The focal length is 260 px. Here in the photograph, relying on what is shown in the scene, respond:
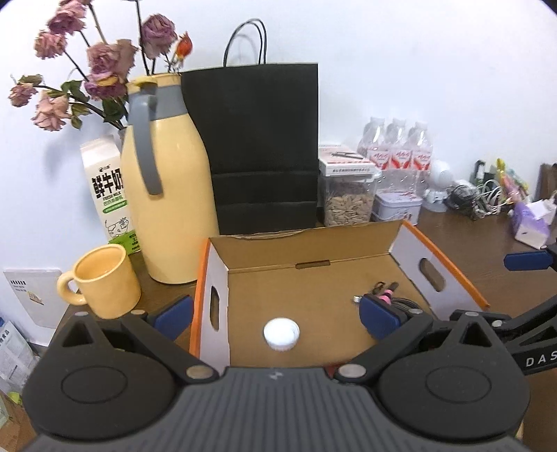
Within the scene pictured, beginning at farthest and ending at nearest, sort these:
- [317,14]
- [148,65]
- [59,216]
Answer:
[59,216] > [317,14] > [148,65]

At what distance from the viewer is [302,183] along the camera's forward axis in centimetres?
48.0

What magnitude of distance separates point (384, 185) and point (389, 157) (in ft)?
0.228

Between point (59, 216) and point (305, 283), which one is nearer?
point (305, 283)

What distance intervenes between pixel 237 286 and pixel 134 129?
0.261 meters

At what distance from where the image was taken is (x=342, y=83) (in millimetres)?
495

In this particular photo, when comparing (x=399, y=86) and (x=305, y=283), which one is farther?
(x=399, y=86)

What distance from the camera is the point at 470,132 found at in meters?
0.563

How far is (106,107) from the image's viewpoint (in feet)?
1.164

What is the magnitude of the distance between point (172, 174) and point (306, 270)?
248 mm

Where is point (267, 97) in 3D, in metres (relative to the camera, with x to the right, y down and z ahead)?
(-0.016, -0.231, 0.404)

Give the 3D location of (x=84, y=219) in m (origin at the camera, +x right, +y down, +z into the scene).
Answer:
(-0.535, -0.034, 0.578)

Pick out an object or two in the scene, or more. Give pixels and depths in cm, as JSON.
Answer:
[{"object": "tin", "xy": [397, 207], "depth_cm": 50.4}, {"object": "black paper bag", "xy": [261, 150], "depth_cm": 45.0}, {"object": "yellow mug", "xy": [104, 282], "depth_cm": 28.8}, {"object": "white bottle cap", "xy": [281, 335], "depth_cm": 28.4}, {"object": "open cardboard box", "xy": [313, 257], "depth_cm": 41.9}, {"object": "yellow thermos jug", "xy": [164, 195], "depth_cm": 31.5}]

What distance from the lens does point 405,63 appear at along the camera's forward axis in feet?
1.536

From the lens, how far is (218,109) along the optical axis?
16.15 inches

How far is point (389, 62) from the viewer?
18.44 inches

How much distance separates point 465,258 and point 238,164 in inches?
18.93

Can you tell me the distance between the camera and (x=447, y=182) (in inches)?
22.12
